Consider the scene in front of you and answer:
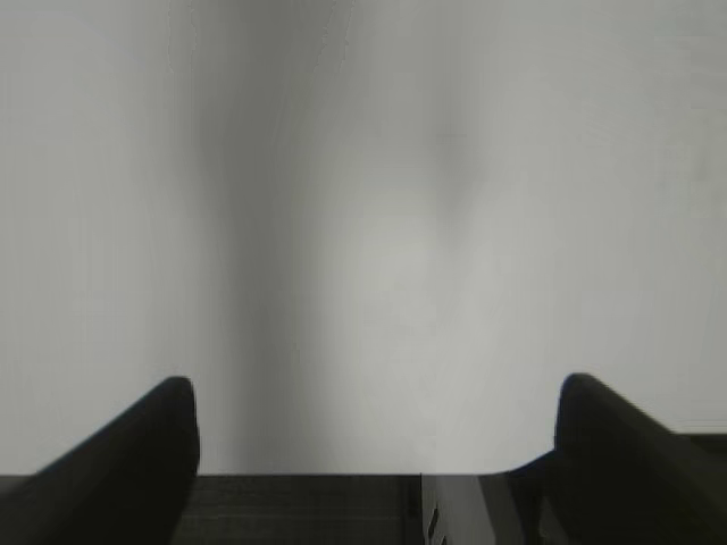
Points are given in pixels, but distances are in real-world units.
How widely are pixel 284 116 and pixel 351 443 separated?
18.6 cm

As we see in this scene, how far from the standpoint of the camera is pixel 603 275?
0.290 m

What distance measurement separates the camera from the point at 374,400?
0.316m

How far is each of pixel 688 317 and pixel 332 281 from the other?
0.613 feet

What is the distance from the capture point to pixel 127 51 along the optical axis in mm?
280

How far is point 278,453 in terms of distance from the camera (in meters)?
0.328

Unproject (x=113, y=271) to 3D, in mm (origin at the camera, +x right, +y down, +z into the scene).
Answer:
(-137, 10, 308)

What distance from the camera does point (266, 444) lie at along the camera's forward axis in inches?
12.87

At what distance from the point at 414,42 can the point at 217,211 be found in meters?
0.131

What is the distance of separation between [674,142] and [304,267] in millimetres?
194

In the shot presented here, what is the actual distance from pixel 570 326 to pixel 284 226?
0.528 ft

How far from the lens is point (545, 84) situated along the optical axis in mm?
270

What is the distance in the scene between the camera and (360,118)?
280mm

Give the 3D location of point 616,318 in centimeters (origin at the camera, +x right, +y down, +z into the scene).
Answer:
(13.3, 3.4, 29.5)

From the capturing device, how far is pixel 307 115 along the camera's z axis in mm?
281

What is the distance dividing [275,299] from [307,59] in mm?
126

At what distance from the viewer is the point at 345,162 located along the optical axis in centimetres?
28.5

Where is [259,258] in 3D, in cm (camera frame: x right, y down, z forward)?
(-5.6, 0.2, 30.1)
